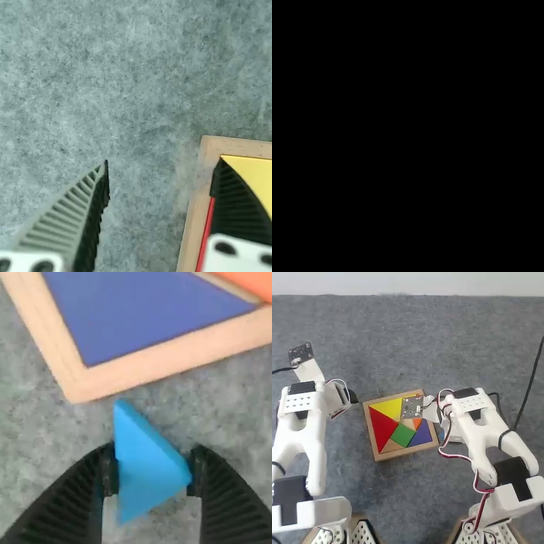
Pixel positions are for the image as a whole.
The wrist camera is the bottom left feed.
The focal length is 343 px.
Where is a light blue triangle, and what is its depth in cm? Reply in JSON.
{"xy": [147, 472], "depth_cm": 11.2}
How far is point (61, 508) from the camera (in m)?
0.091
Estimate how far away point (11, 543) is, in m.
0.079
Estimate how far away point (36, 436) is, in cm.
11.7
